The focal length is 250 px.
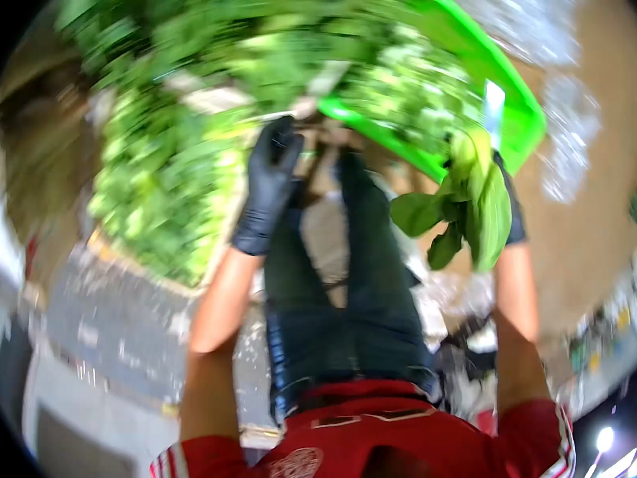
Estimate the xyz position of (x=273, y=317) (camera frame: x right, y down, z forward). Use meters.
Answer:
(-0.102, 0.173, 0.516)

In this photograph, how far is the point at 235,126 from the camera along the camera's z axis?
42.2 cm

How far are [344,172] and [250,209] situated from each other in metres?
0.64

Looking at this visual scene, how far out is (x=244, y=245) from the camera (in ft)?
0.94

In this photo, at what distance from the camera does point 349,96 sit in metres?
0.71

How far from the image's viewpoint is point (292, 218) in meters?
0.71

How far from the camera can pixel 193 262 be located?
71.2 centimetres

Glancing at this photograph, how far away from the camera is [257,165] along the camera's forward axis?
0.905 ft

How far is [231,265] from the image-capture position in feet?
0.97

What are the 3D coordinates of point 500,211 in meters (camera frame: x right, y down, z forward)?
(0.195, -0.030, 0.211)

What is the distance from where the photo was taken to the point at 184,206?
545 mm

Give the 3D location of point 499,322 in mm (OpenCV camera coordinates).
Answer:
(276, 130, 285)

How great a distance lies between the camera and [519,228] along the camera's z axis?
26.5 centimetres
